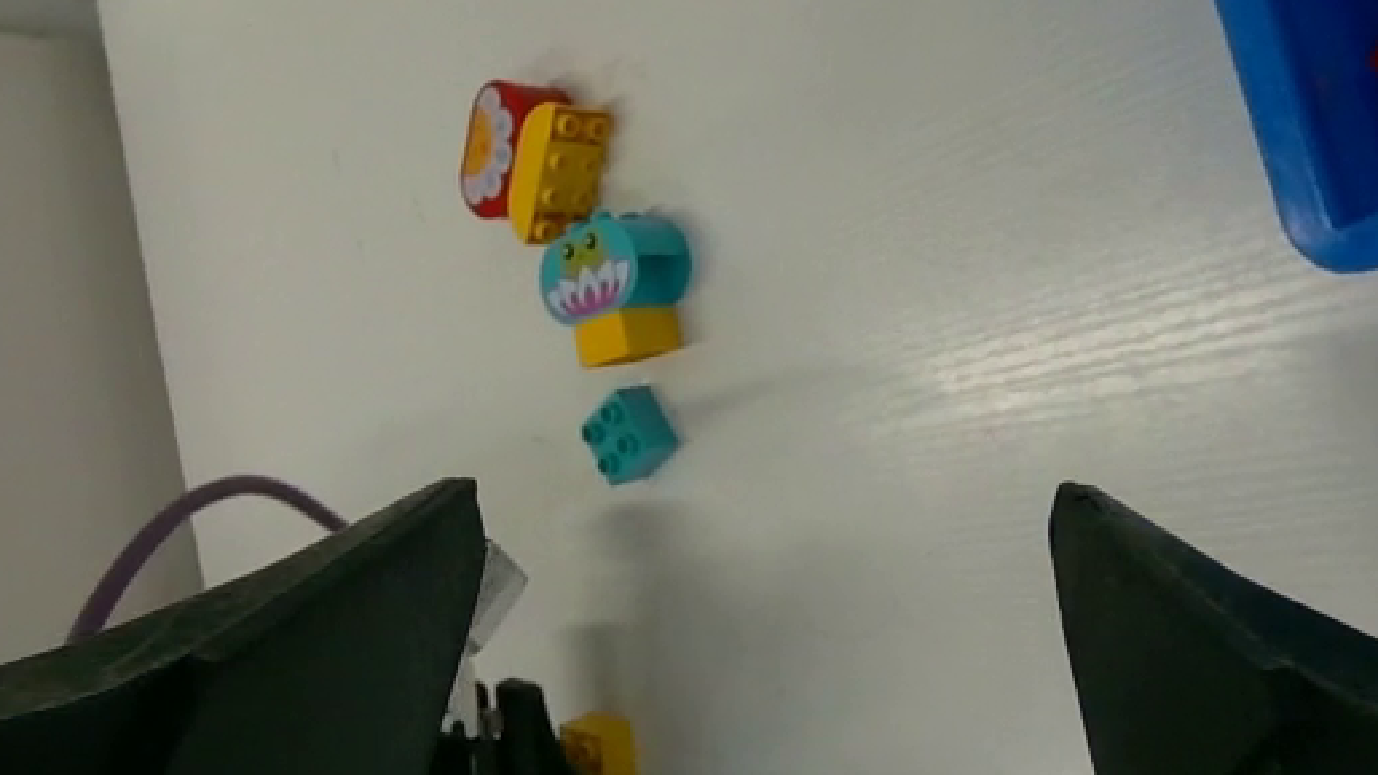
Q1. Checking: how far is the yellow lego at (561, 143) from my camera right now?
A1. About 45.7 centimeters from the camera.

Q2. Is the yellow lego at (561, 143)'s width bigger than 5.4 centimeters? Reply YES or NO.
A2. NO

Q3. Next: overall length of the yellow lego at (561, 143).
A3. I'd guess 6.1 centimeters.

